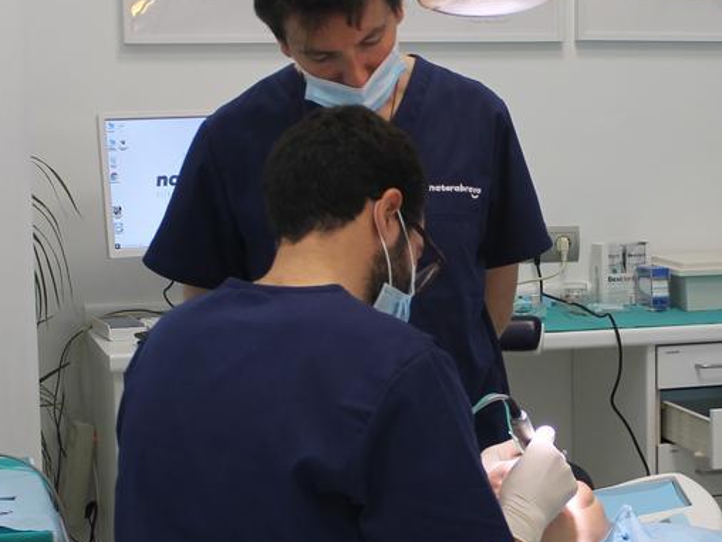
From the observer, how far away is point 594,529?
1.71m

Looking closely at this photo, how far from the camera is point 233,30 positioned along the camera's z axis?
376 cm

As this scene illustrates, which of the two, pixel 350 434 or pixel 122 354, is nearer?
pixel 350 434

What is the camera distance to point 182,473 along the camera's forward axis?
1.44 metres

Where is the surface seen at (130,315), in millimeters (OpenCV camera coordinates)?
(-551, 106, 3649)

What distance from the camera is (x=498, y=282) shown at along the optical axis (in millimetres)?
2354

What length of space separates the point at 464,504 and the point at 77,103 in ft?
8.30

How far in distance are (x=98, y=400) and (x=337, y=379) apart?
223cm

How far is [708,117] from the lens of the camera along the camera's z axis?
406 cm

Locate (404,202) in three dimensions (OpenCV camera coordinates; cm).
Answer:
(5, -7, 161)

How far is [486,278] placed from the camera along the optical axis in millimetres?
2339

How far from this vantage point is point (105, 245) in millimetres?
3732

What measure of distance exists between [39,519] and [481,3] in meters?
0.97

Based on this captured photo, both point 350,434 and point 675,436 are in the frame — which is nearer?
point 350,434

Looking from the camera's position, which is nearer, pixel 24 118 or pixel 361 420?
pixel 361 420

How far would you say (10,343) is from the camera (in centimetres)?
277

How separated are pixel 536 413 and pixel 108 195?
51.5 inches

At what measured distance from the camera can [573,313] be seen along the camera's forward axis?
3666 millimetres

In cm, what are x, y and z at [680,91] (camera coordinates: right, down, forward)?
(88, -50, 404)

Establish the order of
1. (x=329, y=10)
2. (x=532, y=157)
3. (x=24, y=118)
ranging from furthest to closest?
(x=532, y=157), (x=24, y=118), (x=329, y=10)

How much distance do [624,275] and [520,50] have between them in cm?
67

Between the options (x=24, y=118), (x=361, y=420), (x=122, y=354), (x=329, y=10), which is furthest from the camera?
(x=122, y=354)

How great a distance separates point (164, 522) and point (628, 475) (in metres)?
2.44
